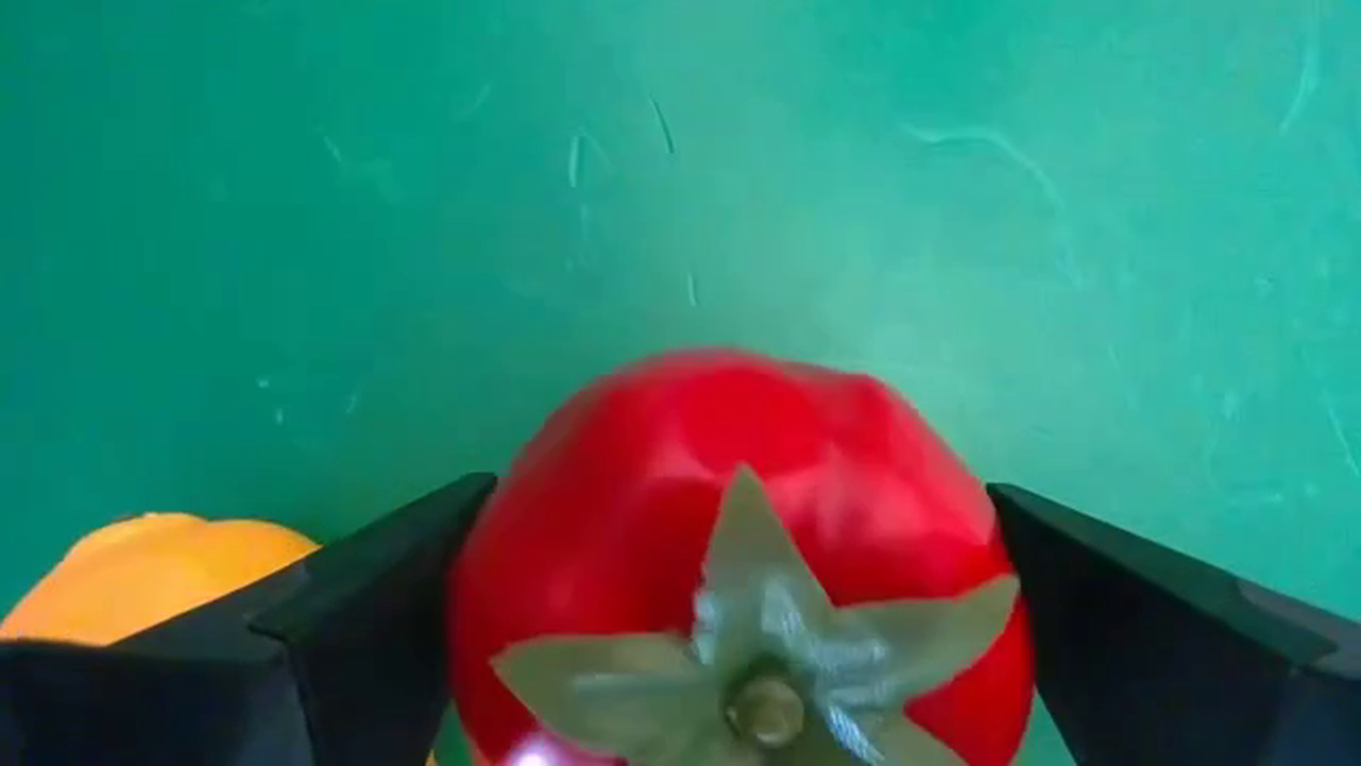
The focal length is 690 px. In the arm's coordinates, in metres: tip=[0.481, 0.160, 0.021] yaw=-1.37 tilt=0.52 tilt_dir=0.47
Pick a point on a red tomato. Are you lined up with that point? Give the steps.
Red tomato: pixel (743, 562)
Where the gripper would land: (747, 506)
Offset right in the picture ≈ 0.001 m
Offset up in the picture ≈ -0.004 m
Picture right, in the arm's axes = (cos(yaw), sin(yaw)) = (cos(-1.37), sin(-1.37)) = (0.199, -0.980)
Picture up, in the arm's axes = (-sin(yaw), cos(yaw)) = (0.980, 0.199)
Move = offset right · picture right + offset up · picture up = 0.001 · (0.199, -0.980) + (-0.004) · (0.980, 0.199) = (-0.004, -0.002) m
New position = tip + move = (0.481, 0.160) + (-0.004, -0.002) = (0.477, 0.158) m
Distance to move = √((-0.004)² + (-0.002)²) = 0.004 m
Lined up (within 0.02 m)? 0.004 < 0.02, so yes
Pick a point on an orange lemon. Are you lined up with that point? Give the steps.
Orange lemon: pixel (149, 573)
Where the gripper would land: (747, 506)
Offset right in the picture ≈ -0.081 m
Offset up in the picture ≈ -0.010 m
Picture right, in the arm's axes = (cos(yaw), sin(yaw)) = (cos(-1.37), sin(-1.37)) = (0.199, -0.980)
Picture up, in the arm's axes = (-sin(yaw), cos(yaw)) = (0.980, 0.199)
Move = offset right · picture right + offset up · picture up = -0.081 · (0.199, -0.980) + (-0.010) · (0.980, 0.199) = (-0.026, 0.077) m
New position = tip + move = (0.481, 0.160) + (-0.026, 0.077) = (0.455, 0.237) m
Distance to move = √((-0.026)² + 0.077²) = 0.081 m
Lined up (within 0.02 m)? 0.081 ≥ 0.02, so no
